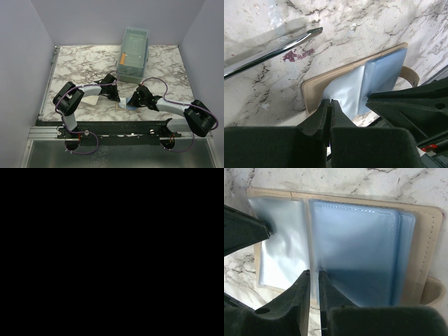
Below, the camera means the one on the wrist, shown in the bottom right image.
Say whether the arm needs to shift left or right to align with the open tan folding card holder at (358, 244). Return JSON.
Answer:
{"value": "right"}
